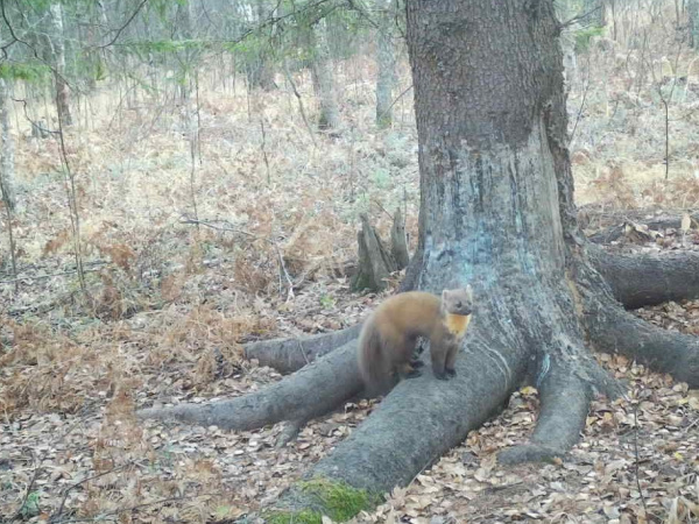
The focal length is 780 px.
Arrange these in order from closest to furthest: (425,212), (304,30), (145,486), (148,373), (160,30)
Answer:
(145,486) < (425,212) < (148,373) < (304,30) < (160,30)

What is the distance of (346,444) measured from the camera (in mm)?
5332

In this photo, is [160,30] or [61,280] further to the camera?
[160,30]

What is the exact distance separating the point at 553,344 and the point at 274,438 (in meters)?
2.46

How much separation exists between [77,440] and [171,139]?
520 inches

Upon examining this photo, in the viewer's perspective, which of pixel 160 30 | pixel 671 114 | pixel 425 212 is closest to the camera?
pixel 425 212

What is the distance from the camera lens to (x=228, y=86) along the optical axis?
2438 cm

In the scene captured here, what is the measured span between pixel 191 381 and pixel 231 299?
6.35 ft

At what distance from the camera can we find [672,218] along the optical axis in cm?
951

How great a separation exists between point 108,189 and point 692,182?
10383mm

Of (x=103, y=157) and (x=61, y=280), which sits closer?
(x=61, y=280)

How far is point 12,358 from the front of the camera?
8190 mm

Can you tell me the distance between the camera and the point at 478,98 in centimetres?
609

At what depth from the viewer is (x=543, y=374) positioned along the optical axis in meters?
6.37

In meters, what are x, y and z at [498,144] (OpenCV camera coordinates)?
(1.17, -0.92, 6.16)

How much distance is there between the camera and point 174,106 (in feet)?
62.0

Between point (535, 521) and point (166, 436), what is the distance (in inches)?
131

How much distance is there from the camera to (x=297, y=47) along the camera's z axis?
10.4 m

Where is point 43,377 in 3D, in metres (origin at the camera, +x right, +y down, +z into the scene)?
(-2.93, 1.11, 7.46)

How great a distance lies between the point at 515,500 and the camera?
4.80 meters

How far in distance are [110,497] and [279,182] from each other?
10.4 metres

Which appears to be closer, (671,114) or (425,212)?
(425,212)

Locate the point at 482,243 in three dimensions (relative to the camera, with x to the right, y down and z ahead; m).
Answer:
(1.10, -0.15, 6.41)
